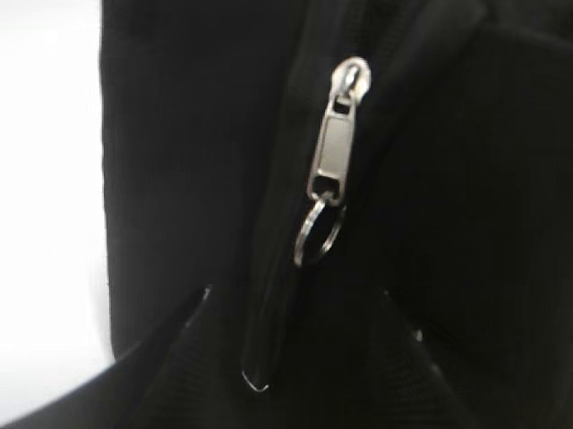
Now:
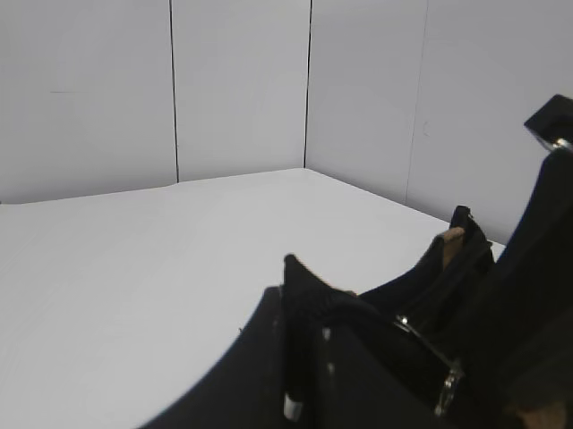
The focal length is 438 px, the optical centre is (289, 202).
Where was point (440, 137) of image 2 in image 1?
out of view
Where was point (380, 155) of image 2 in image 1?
out of view
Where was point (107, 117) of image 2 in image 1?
out of view
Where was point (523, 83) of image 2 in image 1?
out of view
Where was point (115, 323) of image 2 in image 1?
out of view
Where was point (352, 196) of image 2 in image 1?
out of view
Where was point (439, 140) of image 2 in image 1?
out of view
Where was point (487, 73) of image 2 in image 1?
out of view
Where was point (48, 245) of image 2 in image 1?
out of view
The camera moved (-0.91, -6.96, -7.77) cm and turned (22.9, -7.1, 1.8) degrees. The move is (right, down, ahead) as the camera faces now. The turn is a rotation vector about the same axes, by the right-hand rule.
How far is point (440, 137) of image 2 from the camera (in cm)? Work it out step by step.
Same point in image 1: out of view, so can't triangulate
Depth ≈ 73.5 cm
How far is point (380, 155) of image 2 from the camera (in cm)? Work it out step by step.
Same point in image 1: out of view, so can't triangulate
Depth ≈ 85.7 cm
